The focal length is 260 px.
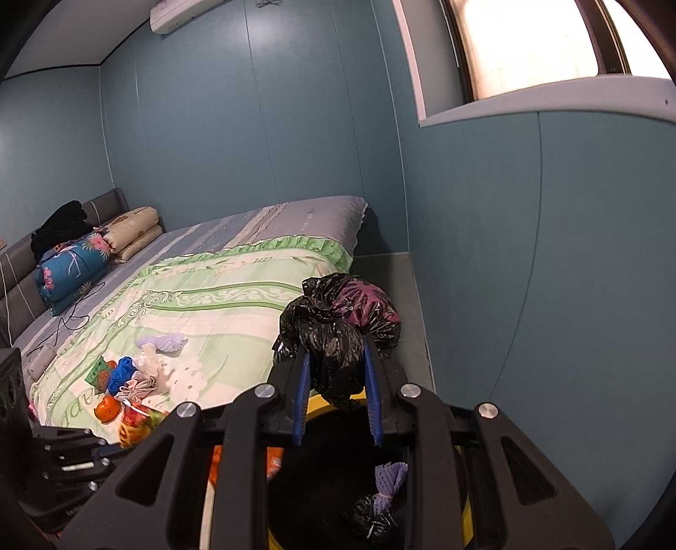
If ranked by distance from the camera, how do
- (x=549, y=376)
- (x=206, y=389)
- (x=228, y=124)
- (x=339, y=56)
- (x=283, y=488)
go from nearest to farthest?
(x=549, y=376), (x=283, y=488), (x=206, y=389), (x=339, y=56), (x=228, y=124)

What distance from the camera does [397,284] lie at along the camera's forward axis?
149.1 cm

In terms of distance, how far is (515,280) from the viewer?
10.21 inches

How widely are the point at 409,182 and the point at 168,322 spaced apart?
4.310ft

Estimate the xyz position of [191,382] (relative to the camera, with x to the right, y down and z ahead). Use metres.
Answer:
(-0.264, 0.195, 0.384)

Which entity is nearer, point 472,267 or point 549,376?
point 549,376

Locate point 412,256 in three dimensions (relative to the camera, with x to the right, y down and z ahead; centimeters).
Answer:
(45.7, -11.2, 155.5)

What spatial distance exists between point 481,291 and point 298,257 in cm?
53.1

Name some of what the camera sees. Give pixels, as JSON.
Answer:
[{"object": "purple foam net", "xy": [390, 478]}]

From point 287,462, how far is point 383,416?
0.30 metres

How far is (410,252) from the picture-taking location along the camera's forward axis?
1667mm

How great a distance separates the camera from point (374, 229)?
1.78 metres

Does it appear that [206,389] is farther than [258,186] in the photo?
No

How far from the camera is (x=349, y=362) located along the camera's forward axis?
0.342ft

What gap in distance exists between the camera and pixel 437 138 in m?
0.54

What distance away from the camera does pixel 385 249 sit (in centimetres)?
184.6

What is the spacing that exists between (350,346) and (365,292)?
34 mm

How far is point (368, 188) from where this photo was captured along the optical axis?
1647 millimetres
